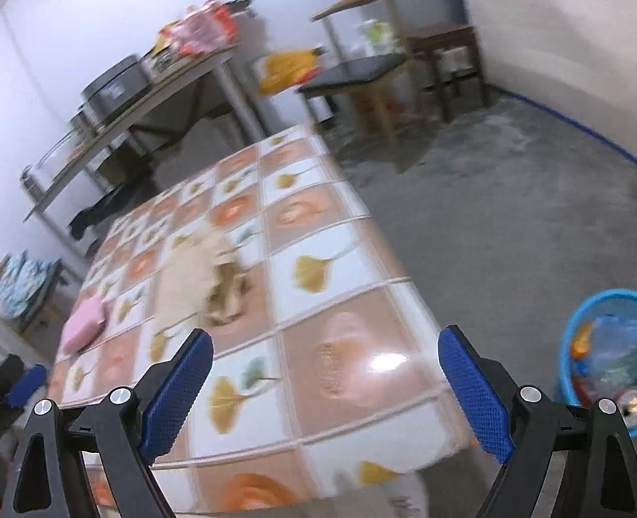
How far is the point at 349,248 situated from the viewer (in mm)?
254

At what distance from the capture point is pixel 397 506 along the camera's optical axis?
0.119m

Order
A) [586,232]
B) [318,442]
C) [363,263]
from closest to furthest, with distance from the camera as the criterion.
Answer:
[318,442] → [363,263] → [586,232]

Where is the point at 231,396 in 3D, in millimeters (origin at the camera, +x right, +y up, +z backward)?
(-60, -94, -189)

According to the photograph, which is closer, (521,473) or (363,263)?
(521,473)

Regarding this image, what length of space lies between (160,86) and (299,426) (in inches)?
38.40

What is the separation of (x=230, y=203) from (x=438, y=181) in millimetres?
768

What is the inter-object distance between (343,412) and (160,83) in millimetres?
1047

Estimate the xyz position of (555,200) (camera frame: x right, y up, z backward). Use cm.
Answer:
(70.9, 16.9, -69.6)

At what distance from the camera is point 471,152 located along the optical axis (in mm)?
997

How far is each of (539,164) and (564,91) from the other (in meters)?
0.416

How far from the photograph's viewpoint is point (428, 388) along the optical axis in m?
0.152

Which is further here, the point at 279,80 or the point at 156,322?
the point at 279,80

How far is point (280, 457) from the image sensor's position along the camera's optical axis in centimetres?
14.9

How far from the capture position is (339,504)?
0.122 metres

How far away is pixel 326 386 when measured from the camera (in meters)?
0.173

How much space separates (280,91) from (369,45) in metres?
0.580

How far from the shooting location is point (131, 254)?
48.3 centimetres

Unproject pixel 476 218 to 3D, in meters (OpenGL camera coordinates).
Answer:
(0.450, 0.114, -0.783)

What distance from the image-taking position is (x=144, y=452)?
52 millimetres

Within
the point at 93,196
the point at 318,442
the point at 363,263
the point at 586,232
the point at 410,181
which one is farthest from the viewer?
the point at 93,196

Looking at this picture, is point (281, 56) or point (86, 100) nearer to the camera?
point (86, 100)

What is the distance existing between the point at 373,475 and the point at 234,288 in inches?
7.75
